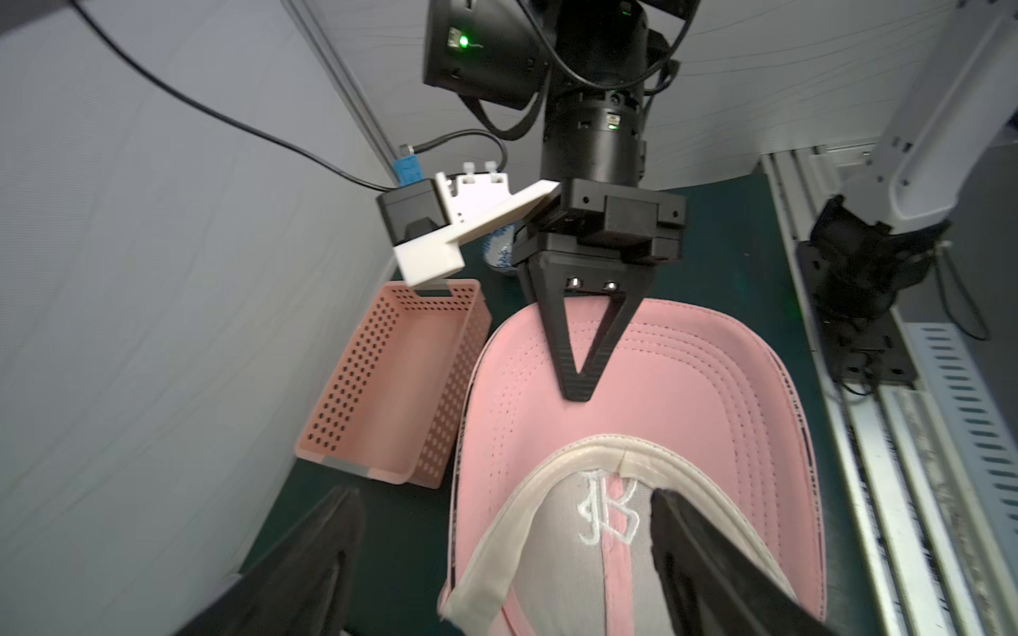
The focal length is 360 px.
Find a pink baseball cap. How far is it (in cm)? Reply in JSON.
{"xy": [691, 420], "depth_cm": 18.6}
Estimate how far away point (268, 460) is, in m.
0.578
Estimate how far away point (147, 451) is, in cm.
44.3
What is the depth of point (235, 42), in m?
0.536
